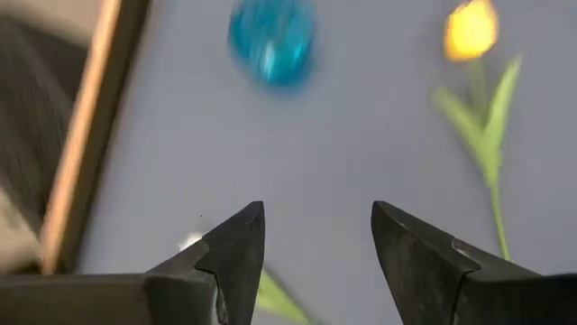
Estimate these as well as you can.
**In the image, which direction should the blue vase be nudged to increase its distance from the leaf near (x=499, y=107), right or left?**
Left

**From the camera's view, which side of the blue vase faces away from the leaf, right or left, so a sideways reach there won't hit the leaf?**
Left

**Reading the image line by line, starting at the top like a page of text, which of the blue vase or the leaf comes later?**
The leaf

